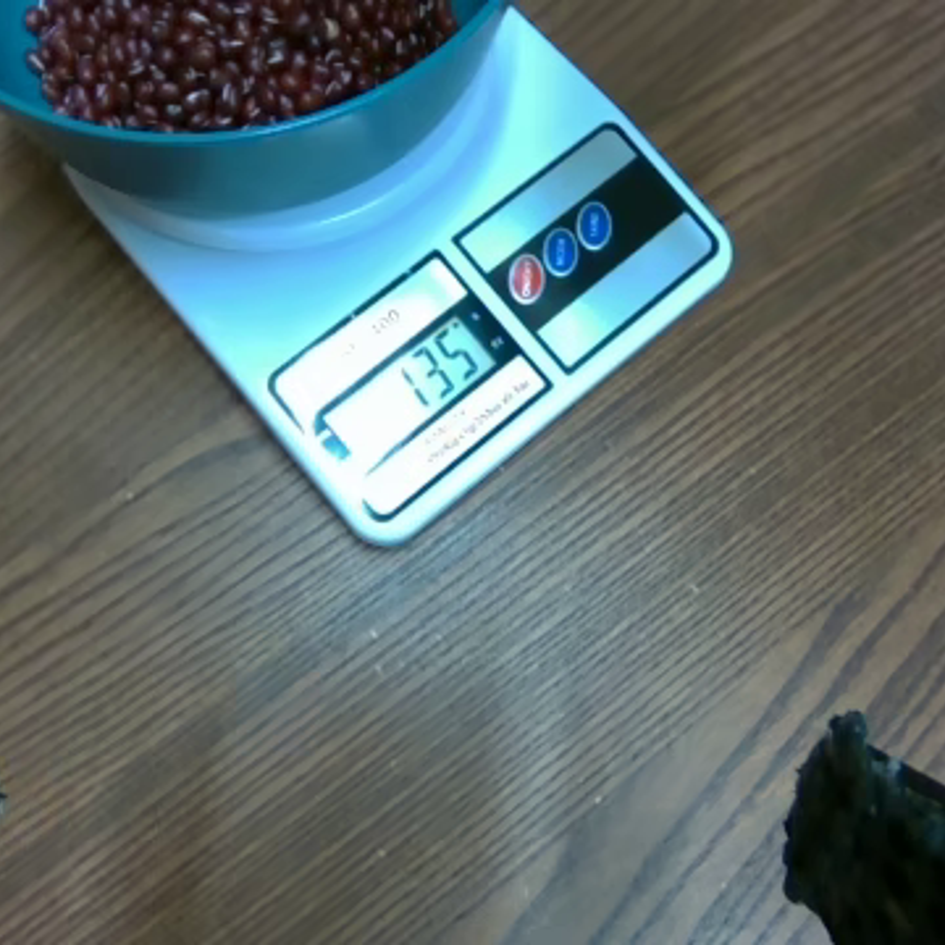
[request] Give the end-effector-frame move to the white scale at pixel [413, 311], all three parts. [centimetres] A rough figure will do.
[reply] right 0, then up 0, then forward 18
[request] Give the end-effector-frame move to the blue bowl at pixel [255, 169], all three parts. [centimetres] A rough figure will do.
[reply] left 4, then up 5, then forward 14
